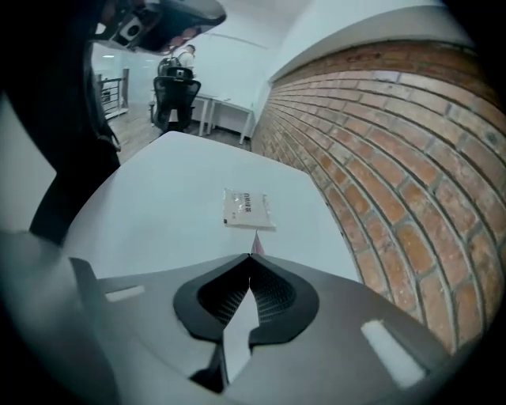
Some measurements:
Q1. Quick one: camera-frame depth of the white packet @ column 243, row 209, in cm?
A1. 22.2 centimeters

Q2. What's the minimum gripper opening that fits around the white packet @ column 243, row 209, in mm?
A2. 91 millimeters

